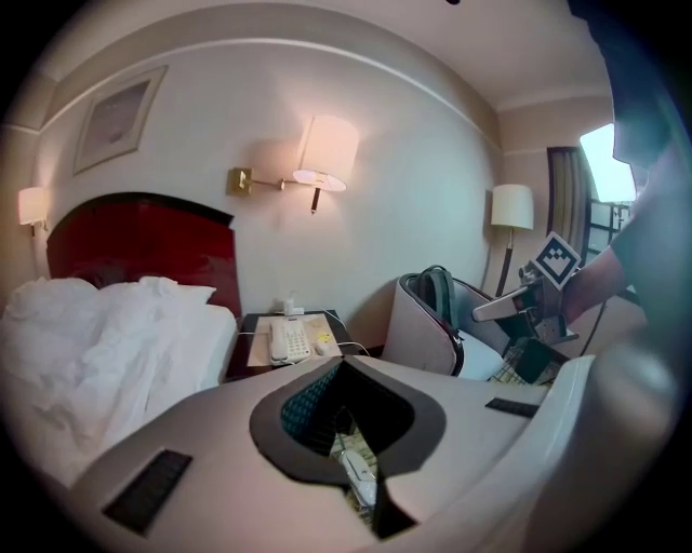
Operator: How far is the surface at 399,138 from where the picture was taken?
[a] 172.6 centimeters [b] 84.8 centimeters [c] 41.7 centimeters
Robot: b
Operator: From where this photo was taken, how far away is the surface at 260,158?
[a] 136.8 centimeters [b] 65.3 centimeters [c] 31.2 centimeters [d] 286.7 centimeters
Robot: b
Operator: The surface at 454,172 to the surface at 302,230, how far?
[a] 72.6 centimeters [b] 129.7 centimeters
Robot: b
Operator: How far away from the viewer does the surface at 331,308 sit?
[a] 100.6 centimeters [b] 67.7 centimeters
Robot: a
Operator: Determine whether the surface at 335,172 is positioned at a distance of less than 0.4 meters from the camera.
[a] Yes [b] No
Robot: b
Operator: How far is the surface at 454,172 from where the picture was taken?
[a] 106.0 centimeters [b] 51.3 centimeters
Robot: a
